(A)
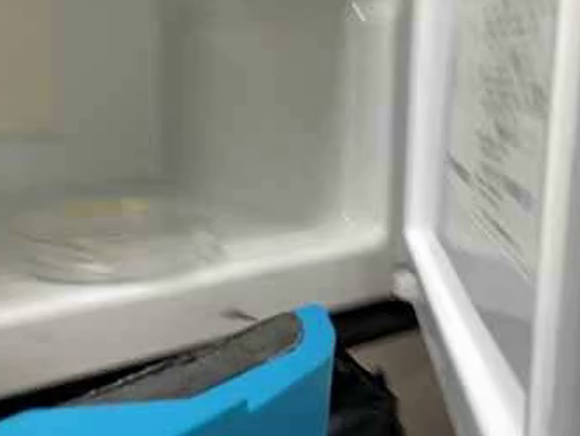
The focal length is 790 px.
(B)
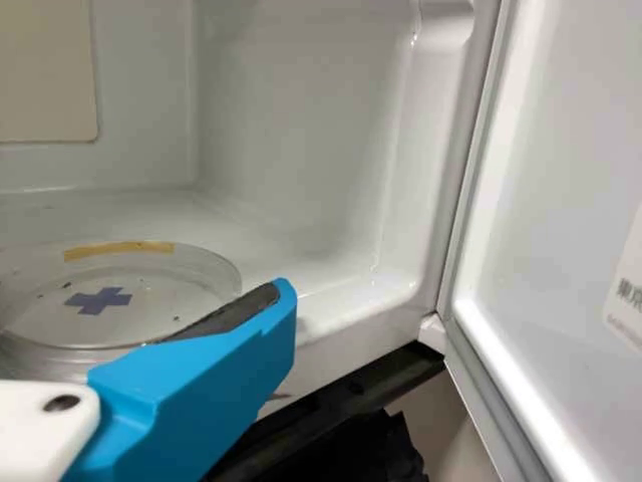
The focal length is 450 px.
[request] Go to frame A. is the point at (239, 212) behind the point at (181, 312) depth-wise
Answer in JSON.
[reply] {"value": true}
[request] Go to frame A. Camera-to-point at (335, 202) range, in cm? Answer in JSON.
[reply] {"value_cm": 46.6}
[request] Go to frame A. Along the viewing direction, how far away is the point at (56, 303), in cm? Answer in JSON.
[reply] {"value_cm": 32.5}
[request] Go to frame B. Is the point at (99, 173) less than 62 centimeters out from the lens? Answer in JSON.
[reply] {"value": true}
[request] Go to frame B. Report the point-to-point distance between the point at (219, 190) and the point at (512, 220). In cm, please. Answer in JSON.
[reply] {"value_cm": 24.0}
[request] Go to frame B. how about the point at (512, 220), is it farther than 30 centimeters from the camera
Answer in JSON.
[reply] {"value": false}
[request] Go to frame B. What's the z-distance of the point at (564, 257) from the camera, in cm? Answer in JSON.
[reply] {"value_cm": 17.0}
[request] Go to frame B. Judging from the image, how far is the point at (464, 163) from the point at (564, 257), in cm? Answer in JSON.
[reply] {"value_cm": 8.3}
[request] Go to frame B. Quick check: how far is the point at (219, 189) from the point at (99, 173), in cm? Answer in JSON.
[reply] {"value_cm": 9.3}
